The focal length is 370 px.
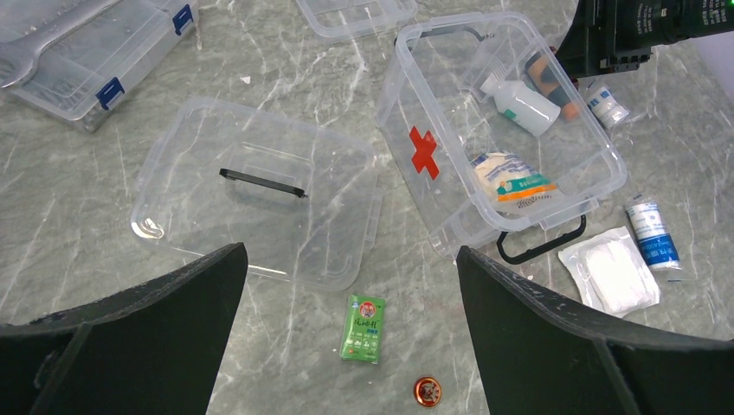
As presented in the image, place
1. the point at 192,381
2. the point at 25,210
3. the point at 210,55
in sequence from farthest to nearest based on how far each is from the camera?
1. the point at 210,55
2. the point at 25,210
3. the point at 192,381

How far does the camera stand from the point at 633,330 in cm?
7.0

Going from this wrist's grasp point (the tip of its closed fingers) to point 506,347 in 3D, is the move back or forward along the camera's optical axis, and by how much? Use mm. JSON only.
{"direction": "back", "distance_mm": 50}

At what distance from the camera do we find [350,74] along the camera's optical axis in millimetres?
471

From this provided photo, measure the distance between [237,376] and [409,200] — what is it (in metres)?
0.247

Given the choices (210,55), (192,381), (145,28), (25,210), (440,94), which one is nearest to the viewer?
(192,381)

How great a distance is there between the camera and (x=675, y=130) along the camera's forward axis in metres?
0.570

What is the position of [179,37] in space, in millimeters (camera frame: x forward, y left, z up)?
(427, 215, 199)

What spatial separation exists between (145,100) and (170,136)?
0.170 feet

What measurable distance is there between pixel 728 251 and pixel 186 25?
2.454ft

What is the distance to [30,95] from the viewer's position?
0.332 meters

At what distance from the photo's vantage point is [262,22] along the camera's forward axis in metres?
0.470

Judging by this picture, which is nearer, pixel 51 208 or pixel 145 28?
pixel 51 208

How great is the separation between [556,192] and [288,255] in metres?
0.286

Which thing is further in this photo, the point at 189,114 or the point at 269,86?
the point at 269,86

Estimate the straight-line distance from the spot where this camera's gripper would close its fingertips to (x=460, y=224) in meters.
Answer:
0.221

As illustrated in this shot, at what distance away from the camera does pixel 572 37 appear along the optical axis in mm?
439

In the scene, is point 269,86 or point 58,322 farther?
point 269,86

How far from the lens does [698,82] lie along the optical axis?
628mm

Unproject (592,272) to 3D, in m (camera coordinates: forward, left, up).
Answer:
(0.428, -0.262, -0.073)

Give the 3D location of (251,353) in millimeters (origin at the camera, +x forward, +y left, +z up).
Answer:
(334, 103, -129)

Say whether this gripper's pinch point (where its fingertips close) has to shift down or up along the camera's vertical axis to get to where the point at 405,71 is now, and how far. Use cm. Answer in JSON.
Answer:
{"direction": "up", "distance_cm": 14.5}

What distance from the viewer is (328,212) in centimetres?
39.8

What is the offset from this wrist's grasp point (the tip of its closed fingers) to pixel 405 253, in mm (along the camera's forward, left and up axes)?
(251, -48, -29)

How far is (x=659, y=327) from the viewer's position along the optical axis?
0.436 metres

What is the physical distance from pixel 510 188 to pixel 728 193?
415mm

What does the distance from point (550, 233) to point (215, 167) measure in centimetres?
39.2
